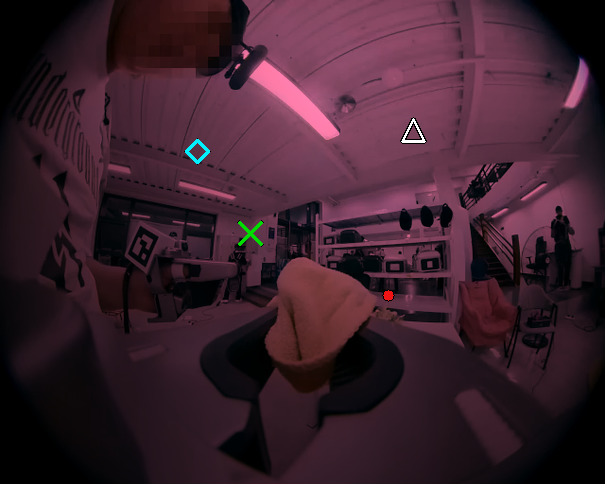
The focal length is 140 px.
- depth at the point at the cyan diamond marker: 1.85 m
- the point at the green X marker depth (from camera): 4.98 m
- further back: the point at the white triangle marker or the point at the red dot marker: The point at the red dot marker
